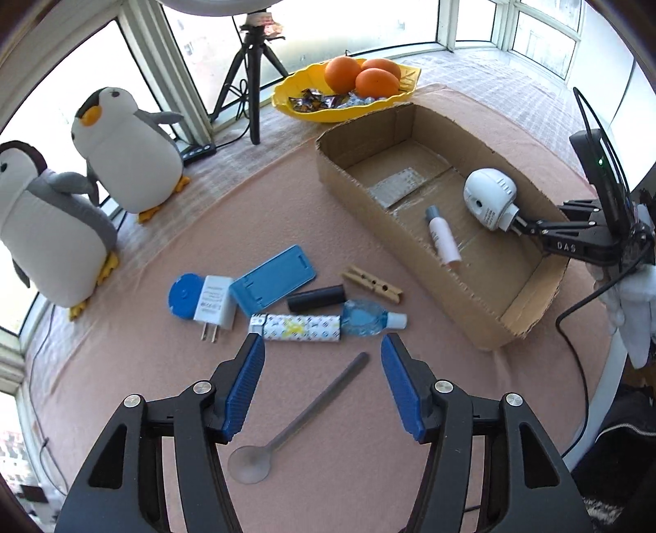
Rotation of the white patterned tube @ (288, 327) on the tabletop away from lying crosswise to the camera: 2 deg
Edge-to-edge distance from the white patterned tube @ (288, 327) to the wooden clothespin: 3.4 cm
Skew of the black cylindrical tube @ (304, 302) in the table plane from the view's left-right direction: 12 deg
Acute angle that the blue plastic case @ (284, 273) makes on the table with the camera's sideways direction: 34 deg
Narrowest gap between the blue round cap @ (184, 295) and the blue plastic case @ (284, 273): 4.1 cm
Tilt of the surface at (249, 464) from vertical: 89 deg
